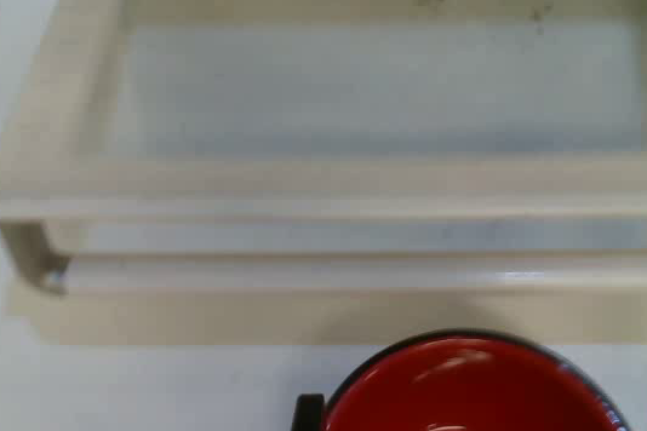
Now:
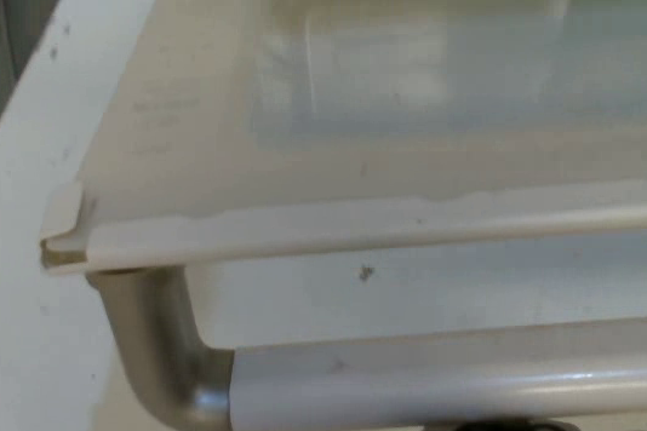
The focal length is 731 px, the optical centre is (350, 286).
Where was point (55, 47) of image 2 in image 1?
out of view
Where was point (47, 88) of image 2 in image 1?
out of view
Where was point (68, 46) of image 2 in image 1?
out of view
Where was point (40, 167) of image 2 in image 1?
out of view
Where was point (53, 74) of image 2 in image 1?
out of view
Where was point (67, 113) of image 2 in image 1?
out of view
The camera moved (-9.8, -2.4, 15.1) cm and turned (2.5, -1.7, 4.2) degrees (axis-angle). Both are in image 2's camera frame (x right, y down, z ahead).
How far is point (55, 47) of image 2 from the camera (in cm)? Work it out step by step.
In image 1: out of view, so can't triangulate
Depth ~ 35.7 cm
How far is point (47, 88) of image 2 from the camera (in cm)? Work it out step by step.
In image 1: out of view, so can't triangulate
Depth ~ 34.7 cm
